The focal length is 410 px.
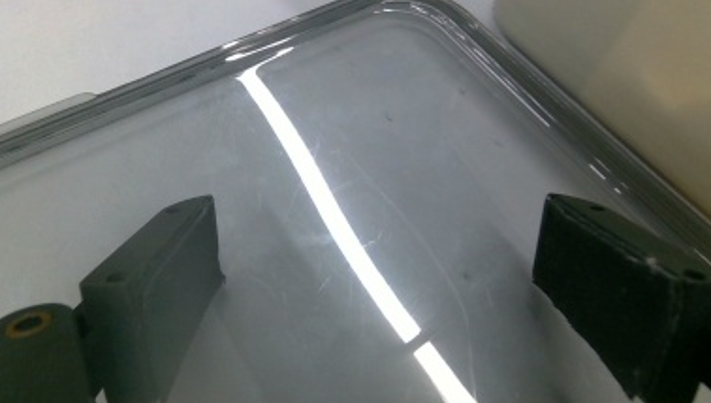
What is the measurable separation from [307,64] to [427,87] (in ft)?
0.136

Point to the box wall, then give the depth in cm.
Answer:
[638,81], 11.1 cm

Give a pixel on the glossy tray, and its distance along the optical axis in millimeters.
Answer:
(337,138), 125 millimeters

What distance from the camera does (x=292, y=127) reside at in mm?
126

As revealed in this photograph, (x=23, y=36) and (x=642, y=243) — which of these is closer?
(x=642, y=243)

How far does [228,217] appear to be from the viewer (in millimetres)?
111

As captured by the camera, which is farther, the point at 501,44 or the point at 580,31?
the point at 501,44

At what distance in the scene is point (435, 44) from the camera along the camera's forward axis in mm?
145

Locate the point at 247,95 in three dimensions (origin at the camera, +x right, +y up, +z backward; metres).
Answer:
(-0.035, 0.035, -0.131)

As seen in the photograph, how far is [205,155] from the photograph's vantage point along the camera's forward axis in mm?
120

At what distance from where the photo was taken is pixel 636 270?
0.205 ft

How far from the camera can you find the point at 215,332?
0.097 metres

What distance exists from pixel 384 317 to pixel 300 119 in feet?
0.213

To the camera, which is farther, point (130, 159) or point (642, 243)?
point (130, 159)

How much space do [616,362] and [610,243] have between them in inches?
0.75

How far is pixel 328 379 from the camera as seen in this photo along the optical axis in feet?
0.307

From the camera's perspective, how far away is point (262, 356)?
0.095 m

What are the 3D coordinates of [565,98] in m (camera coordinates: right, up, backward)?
(0.067, 0.033, -0.132)

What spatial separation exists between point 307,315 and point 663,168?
106 mm
